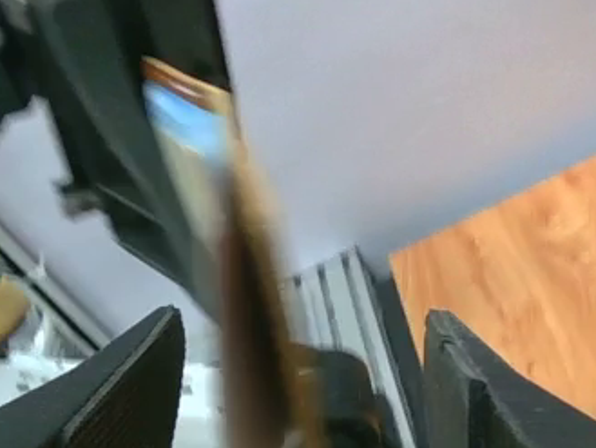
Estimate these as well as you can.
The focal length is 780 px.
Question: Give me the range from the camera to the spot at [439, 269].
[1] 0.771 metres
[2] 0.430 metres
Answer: 1

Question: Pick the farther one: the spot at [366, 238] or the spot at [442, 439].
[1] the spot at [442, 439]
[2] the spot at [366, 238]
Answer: 2

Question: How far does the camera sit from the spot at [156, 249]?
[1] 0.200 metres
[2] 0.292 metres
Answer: 2

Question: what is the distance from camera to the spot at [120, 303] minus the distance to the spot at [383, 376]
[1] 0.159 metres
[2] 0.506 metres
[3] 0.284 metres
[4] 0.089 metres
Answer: 1

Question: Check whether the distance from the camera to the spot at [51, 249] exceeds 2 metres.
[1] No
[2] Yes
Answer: 1

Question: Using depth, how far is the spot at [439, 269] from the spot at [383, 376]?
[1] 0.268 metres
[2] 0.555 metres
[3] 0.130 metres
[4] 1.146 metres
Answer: 3

